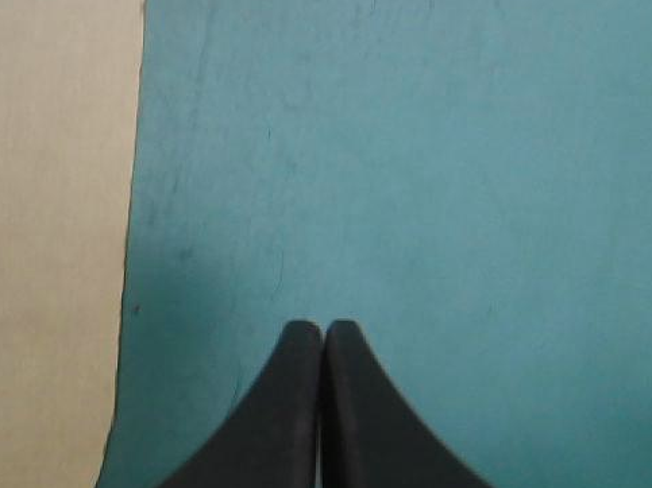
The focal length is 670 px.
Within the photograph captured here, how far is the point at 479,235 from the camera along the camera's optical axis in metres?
0.342

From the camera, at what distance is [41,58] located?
29.2cm

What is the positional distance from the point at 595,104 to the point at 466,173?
0.088 meters

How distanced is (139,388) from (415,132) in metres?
0.179

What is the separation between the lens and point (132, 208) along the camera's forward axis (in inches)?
11.75

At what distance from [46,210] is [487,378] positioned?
22.3 cm

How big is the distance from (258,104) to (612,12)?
0.208m

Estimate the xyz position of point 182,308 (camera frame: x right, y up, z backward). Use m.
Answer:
(-0.064, -0.029, -0.302)

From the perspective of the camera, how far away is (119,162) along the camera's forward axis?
0.981 ft

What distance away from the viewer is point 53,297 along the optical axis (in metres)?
0.290

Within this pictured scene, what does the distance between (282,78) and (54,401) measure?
0.582 feet

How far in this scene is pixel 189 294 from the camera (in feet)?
0.995

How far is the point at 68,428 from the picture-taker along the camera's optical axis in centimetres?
28.8

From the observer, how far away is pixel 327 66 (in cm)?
32.6

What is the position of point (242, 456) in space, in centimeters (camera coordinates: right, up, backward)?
(-1.0, -2.4, -7.8)

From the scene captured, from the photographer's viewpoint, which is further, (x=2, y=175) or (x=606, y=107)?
(x=606, y=107)

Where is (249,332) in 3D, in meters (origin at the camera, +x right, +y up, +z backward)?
(-0.035, -0.040, -0.308)

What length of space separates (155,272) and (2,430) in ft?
0.289

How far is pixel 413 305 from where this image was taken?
1.080ft
